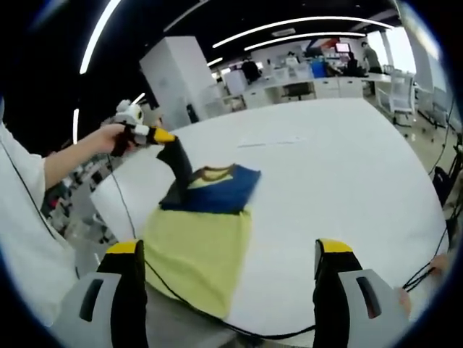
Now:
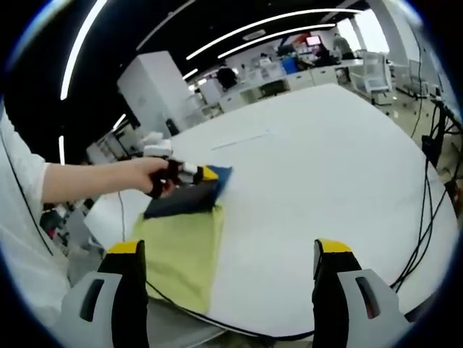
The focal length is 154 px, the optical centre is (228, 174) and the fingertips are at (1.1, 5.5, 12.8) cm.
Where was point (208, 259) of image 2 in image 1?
[233, 264]
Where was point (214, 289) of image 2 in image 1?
[236, 295]
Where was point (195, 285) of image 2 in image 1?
[217, 289]
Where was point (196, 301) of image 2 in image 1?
[216, 305]
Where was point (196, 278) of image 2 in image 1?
[218, 282]
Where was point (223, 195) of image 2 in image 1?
[250, 200]
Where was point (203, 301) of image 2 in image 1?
[224, 306]
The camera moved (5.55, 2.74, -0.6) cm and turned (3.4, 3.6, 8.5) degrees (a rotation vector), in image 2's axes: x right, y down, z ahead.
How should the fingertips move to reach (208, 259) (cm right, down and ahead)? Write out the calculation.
In image 1: (233, 264)
Lens distortion: too large to triangulate
Estimated depth ≈ 25.2 cm
Right of the camera ≈ -3.7 cm
Down from the camera ≈ 15.6 cm
Offset = (right, down, depth) − fingertips = (-3.7, 15.6, 25.2) − (1.1, 5.5, 12.8) = (-4.8, 10.1, 12.4) cm
Between the fingers? no
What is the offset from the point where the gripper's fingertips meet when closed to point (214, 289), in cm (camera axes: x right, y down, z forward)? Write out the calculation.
In image 1: (236, 295)
Lens distortion: too large to triangulate
Estimated depth ≈ 19.8 cm
Right of the camera ≈ -2.3 cm
Down from the camera ≈ 18.7 cm
Offset = (right, down, depth) − fingertips = (-2.3, 18.7, 19.8) − (1.1, 5.5, 12.8) = (-3.4, 13.2, 7.0) cm
Between the fingers? no
